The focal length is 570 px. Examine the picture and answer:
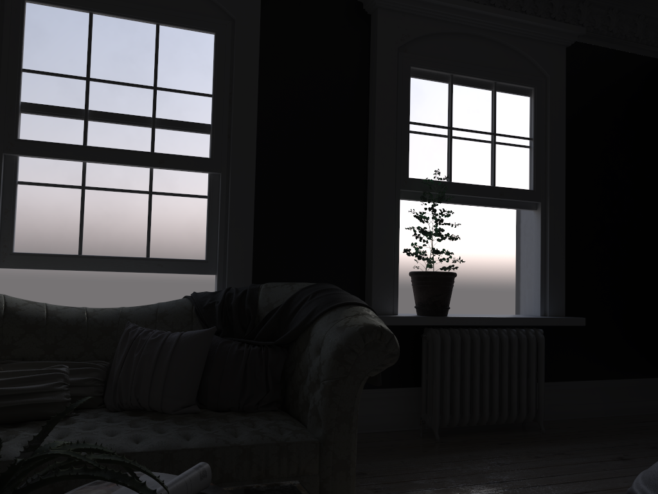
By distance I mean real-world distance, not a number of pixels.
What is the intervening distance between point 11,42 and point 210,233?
173 centimetres

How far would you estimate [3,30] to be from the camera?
361 centimetres

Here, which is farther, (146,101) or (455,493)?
(146,101)

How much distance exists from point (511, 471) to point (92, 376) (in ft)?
8.33

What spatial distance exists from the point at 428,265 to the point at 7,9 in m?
3.41

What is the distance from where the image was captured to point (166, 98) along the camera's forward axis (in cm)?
395

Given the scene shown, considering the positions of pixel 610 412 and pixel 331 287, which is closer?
pixel 331 287

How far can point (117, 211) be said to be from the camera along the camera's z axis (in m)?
3.86

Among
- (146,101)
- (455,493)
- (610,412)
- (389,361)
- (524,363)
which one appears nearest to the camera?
(389,361)

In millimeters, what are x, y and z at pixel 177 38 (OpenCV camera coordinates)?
(-1061, -1541, 3993)

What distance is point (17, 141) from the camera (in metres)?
3.61

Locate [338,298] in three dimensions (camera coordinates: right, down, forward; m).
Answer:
(0.05, 0.21, 3.08)

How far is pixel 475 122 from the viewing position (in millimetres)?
4796

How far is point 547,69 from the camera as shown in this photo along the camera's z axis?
5010 mm

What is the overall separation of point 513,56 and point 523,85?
0.87ft

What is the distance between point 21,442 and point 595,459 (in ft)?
11.4

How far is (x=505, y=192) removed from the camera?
4.84 m

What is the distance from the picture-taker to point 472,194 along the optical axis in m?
4.73

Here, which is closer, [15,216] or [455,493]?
[455,493]

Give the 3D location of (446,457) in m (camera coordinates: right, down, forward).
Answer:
(0.78, 1.33, 3.81)

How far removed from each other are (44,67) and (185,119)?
93 cm

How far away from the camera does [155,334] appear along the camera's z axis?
3.05 metres

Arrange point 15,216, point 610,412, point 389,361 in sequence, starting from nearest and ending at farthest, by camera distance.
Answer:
point 389,361
point 15,216
point 610,412
